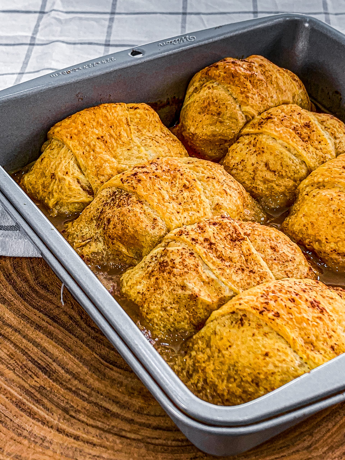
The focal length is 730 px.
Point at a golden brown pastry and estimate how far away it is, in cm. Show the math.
Pixel: (155, 208)
Edges: (67, 237), (235, 181)
Span in pixels = √((235 − 67)² + (237 − 181)²) = 177 px
Physical span ≈ 9.3 cm
Depth = focal length × physical span / span in pixels = 730 × 9.3 / 177 = 38.4 cm
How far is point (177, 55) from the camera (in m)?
0.457
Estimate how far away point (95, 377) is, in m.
0.366
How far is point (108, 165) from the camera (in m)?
0.408
